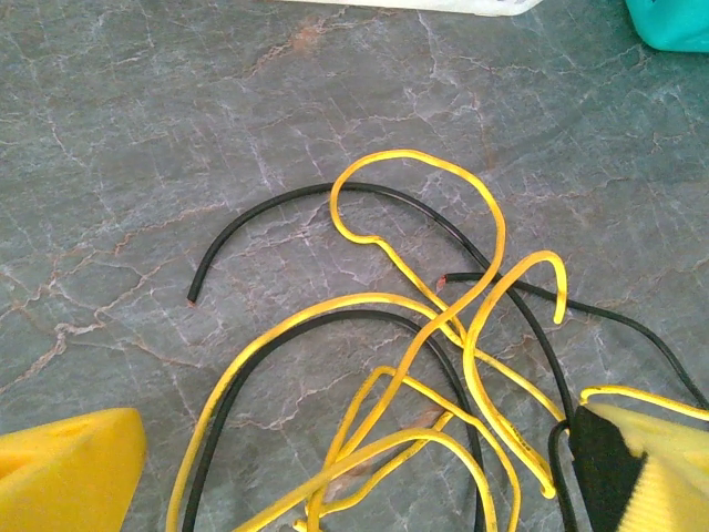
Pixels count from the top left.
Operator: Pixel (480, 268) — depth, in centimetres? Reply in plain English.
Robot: Pixel (480, 268) is at a depth of 18.6 cm.
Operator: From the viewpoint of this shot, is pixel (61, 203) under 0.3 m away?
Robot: yes
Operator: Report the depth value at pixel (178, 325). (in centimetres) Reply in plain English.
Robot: Pixel (178, 325) appears at a camera distance of 14.9 cm.
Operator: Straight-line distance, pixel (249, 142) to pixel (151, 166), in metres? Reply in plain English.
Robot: Between pixel (249, 142) and pixel (151, 166), the distance is 0.038 m.
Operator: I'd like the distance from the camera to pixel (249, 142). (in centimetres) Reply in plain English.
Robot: The distance between the lens and pixel (249, 142) is 17.2 cm.
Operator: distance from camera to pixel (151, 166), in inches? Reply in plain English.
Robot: From the lens, pixel (151, 166) is about 6.3 in away.
